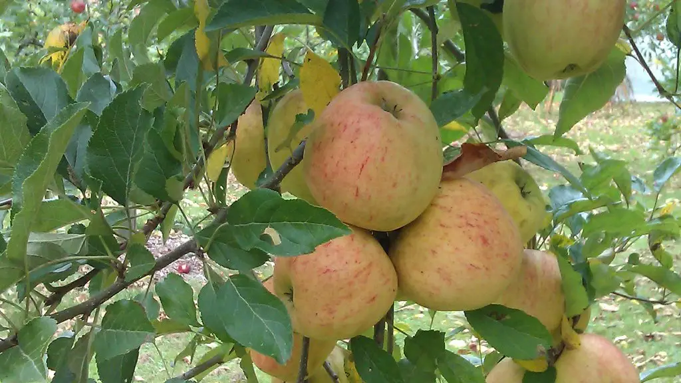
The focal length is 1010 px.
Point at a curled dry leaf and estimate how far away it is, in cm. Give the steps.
Pixel: (478, 159)
Endpoints: (443, 169), (527, 146)
Size in pixels = sqrt((527 - 443)^2 + (169 - 146)^2) = 87 px
Actual size ≈ 5.0 cm
Depth = focal length * actual size / size in pixels = 1010 * 5.0 / 87 = 58.0 cm
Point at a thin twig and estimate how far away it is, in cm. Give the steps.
Pixel: (433, 50)
Endpoints: (431, 5), (434, 99)
Size in pixels = sqrt((434 - 431)^2 + (99 - 5)^2) = 94 px
Actual size ≈ 6.2 cm
Depth = focal length * actual size / size in pixels = 1010 * 6.2 / 94 = 66.6 cm
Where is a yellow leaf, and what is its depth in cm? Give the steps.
Pixel: (318, 82)
Endpoints: (313, 52), (320, 112)
Size in pixels = sqrt((320 - 313)^2 + (112 - 52)^2) = 60 px
Actual size ≈ 3.5 cm
Depth = focal length * actual size / size in pixels = 1010 * 3.5 / 60 = 58.9 cm
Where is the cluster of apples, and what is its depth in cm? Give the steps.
Pixel: (404, 203)
Endpoints: (235, 152), (562, 294)
Size in pixels = sqrt((562 - 235)^2 + (294 - 152)^2) = 357 px
Actual size ≈ 19.6 cm
Depth = focal length * actual size / size in pixels = 1010 * 19.6 / 357 = 55.5 cm
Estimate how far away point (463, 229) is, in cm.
55.4
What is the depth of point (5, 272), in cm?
47.2
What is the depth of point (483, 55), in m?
0.600
